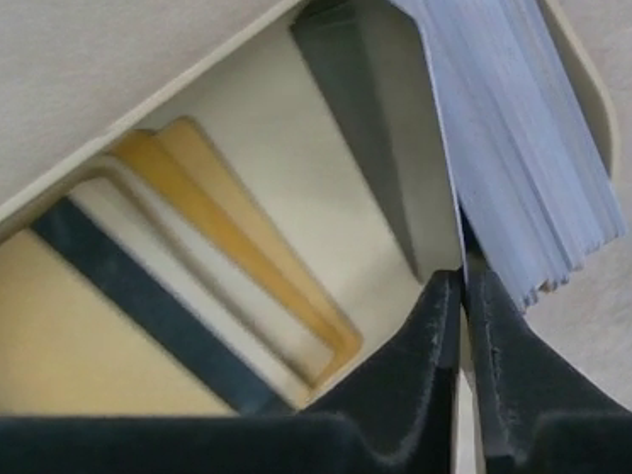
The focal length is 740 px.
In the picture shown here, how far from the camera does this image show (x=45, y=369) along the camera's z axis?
8.13 inches

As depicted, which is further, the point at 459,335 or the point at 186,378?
the point at 186,378

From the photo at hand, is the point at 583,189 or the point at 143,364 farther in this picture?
the point at 143,364

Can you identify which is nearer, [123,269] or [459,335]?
[459,335]

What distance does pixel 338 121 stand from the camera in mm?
215

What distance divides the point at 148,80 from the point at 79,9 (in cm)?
2.4

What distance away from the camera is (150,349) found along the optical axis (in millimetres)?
212

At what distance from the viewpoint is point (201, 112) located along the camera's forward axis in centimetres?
20.9

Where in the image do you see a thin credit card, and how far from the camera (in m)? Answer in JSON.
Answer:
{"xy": [512, 112], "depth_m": 0.160}

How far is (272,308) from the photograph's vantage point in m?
0.220

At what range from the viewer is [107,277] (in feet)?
0.678

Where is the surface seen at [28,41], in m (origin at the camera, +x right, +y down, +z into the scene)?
(-0.070, -0.049, 0.200)

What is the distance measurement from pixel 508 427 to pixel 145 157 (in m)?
0.154

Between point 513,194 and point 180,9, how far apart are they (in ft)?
0.342

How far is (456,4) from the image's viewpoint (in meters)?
0.157

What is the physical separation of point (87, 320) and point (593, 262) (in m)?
0.161

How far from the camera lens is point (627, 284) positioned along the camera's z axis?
254 millimetres

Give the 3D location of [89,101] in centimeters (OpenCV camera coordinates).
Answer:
(-5.7, -3.5, 20.5)
